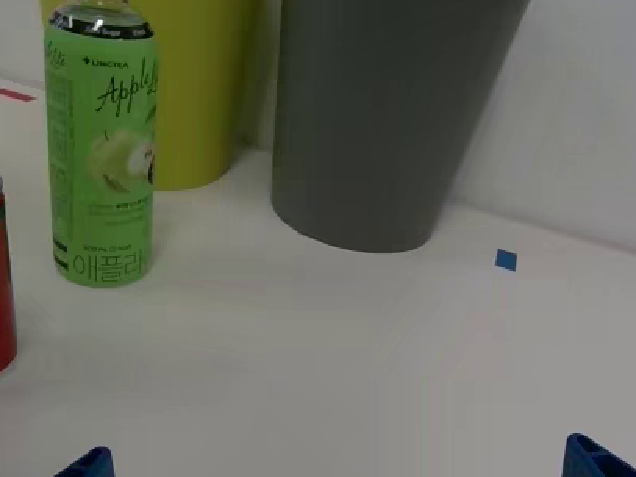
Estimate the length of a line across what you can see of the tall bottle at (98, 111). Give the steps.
True size ≈ 6.3 cm
Edge pixels: (46, 111), (157, 111)
Size in the image = 157 − 46 = 111 px
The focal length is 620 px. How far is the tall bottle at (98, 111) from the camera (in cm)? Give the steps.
Distance = focal length × true size / size in the image = 620 × 6.3 / 111 = 35.2 cm
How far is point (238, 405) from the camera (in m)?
0.341
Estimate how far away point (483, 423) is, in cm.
36.8
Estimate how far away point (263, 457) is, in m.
0.313
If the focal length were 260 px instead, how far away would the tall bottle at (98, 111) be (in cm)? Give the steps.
Distance = focal length × true size / size in the image = 260 × 6.3 / 111 = 14.8 cm
